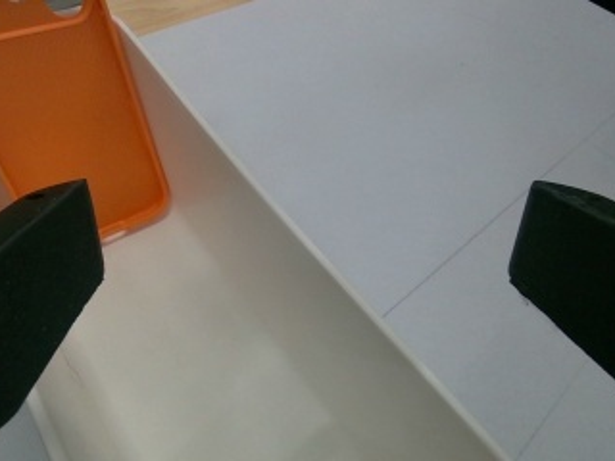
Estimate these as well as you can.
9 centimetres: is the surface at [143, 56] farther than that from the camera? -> Yes
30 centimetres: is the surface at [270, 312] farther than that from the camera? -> No
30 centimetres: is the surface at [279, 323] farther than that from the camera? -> No
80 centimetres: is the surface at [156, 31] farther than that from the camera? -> No
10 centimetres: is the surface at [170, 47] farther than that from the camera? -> Yes
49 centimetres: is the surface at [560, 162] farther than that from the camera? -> No
